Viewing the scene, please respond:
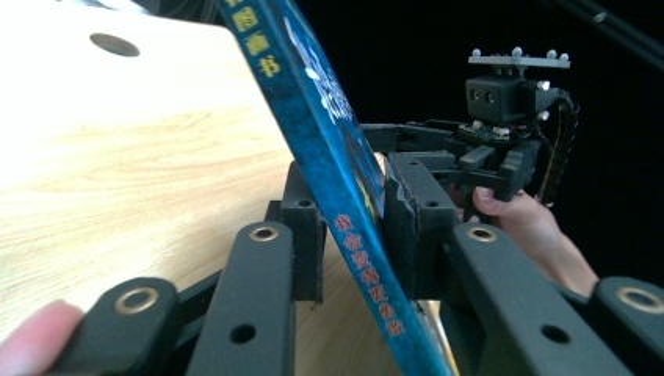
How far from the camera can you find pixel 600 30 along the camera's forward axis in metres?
0.878

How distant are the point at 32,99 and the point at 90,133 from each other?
0.168ft

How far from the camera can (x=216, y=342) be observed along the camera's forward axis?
0.156 ft

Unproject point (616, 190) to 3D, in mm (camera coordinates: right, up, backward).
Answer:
(813, -6, -963)

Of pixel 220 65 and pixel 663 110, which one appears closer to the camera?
pixel 220 65

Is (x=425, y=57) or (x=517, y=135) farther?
(x=425, y=57)

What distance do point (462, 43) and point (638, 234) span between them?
748 mm

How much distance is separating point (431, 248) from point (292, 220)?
0.034 meters

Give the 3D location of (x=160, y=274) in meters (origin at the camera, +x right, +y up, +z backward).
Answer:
(-0.109, -0.055, -0.215)

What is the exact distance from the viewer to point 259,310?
54 millimetres

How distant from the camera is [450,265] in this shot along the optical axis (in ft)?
0.247

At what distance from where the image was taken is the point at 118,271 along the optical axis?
20.3 cm

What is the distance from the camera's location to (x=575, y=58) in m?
0.924

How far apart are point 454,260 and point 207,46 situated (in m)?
0.533

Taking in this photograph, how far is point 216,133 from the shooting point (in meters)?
0.356

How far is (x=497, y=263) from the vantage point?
6.4cm

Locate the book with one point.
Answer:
(329, 118)

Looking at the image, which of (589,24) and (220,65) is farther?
(589,24)
